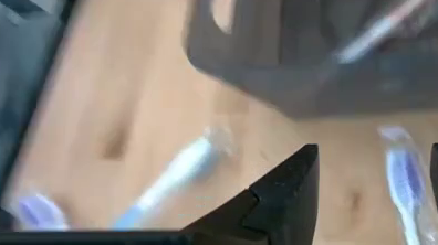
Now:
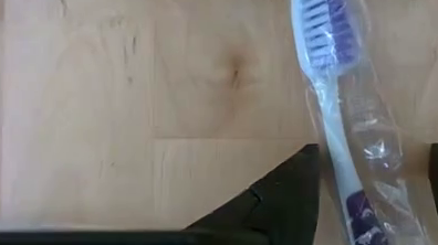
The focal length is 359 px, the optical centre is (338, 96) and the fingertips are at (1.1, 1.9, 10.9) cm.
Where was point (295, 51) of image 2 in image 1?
[389, 191]
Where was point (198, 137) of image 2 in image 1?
[332, 240]
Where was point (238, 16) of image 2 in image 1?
[357, 172]
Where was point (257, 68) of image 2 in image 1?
[368, 200]
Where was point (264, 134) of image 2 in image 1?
[372, 239]
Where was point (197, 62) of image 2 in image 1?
[335, 197]
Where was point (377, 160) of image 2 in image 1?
out of view
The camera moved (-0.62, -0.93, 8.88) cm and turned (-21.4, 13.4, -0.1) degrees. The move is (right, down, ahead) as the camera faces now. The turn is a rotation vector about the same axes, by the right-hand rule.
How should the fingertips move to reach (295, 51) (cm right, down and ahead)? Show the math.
Same point in image 1: (389, 191)
Lens distortion: small
Without the rotation = (389, 191) rotated by (21.4, -13.4, 0.1) degrees = (303, 54)
Disparity in x = 303 - 295 = 8 px, too small to triangulate
Depth: about 10.7 cm
Right of the camera = (x - centre x) * depth / focal length = (295 - 338) * 10.7 / 359 = -1.3 cm
Down from the camera = (y - centre y) * depth / focal length = (51 - 96) * 10.7 / 359 = -1.3 cm
From the fingertips = (right, down, depth) - fingertips = (-1.3, -1.3, 10.7) - (1.1, 1.9, 10.9) = (-2.4, -3.2, -0.2) cm
Between the fingers? no
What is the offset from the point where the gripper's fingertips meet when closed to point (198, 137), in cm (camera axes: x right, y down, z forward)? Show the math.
Same point in image 1: (332, 240)
Lens distortion: small
Without the rotation = (332, 240) rotated by (21.4, -13.4, 0.1) degrees = (249, 100)
Disparity in x = 249 - 198 = 51 px
Pixels from centre = 249 - 338 = -89 px
Depth = (focal length * move right - pixels from centre * move ahead) / disparity = (359 * (-0.62) - (-89) * 8.88) / 51 = (-222.58 - (-790.32)) / 51 = 567.74 / 51 = 11.1 cm
Right of the camera = (x - centre x) * depth / focal length = (198 - 338) * 11.1 / 359 = -4.3 cm
Down from the camera = (y - centre y) * depth / focal length = (137 - 96) * 11.1 / 359 = 1.3 cm
From the fingertips = (right, down, depth) - fingertips = (-4.3, 1.3, 11.1) - (1.1, 1.9, 10.9) = (-5.4, -0.6, 0.2) cm
Between the fingers? no
